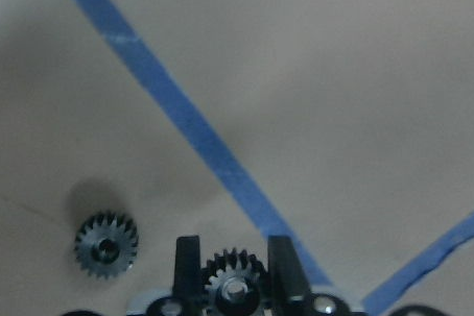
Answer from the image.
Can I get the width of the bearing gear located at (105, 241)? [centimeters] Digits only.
2.1
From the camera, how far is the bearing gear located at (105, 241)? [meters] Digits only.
0.169
